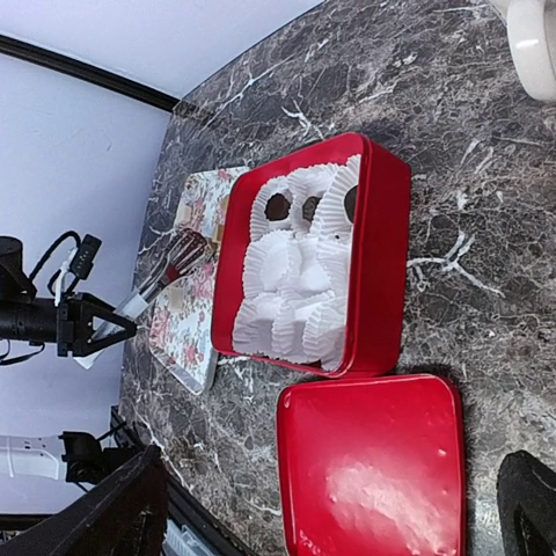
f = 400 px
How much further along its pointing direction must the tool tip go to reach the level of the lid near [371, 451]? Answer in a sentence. The axial distance from the jaws to the lid near [371, 451] is 14.3 centimeters.
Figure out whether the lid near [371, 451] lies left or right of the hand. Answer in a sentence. In the photo, the lid near [371, 451] is found to the right of the gripper.
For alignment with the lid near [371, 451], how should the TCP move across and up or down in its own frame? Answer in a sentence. To line the gripper up with the lid near [371, 451] in its own frame, it should move 3.1 centimeters right and 16.1 centimeters down.
